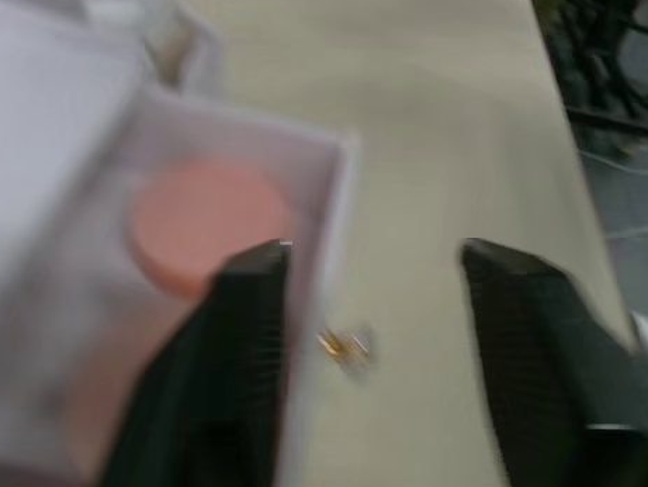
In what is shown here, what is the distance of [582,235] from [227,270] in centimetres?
32.1

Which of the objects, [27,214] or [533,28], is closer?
[27,214]

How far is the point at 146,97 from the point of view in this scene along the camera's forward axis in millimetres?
198

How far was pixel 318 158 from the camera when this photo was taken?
7.95 inches

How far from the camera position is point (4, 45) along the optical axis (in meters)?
0.189

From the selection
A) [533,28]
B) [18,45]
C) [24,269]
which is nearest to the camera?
[24,269]

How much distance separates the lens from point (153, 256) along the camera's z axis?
17.3cm

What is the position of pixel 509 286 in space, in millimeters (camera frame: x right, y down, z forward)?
(26, 6, 77)

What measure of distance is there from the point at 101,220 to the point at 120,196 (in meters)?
0.012

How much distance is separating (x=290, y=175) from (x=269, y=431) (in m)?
0.144

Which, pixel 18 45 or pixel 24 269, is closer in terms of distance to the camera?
pixel 24 269

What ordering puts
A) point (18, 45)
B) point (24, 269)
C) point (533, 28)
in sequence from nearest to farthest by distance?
point (24, 269) < point (18, 45) < point (533, 28)

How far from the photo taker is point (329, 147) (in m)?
0.199

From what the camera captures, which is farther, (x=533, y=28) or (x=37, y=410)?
(x=533, y=28)

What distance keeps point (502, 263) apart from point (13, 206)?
4.94 inches

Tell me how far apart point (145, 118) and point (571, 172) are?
309 mm

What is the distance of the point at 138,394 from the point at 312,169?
0.485ft

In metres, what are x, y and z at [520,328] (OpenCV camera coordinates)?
(0.025, 0.011, 0.072)

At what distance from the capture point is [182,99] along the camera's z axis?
0.198 metres

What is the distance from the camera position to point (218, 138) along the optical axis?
0.203 m

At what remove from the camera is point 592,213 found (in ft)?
1.204

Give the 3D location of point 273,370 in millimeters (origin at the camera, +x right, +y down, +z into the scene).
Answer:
(-7, 17, 76)

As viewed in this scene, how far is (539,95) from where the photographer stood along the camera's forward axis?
1.506 ft
